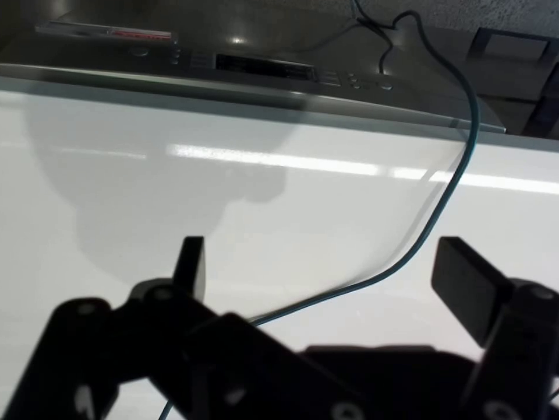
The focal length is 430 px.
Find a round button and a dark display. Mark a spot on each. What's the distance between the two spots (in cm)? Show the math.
Round button: at (140, 51), depth ≈ 49.9 cm
Dark display: at (230, 63), depth ≈ 50.7 cm
Offset in the image plane ≈ 10.7 cm
Depth offset = 50.7 - 49.9 = 0.8 cm
Total distance = sqrt(offset in the image plane^2 + depth offset^2) = sqrt(10.7^2 + 0.8^2) = 10.7 cm
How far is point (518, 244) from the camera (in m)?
0.55
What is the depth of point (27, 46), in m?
0.49
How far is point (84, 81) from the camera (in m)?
0.46
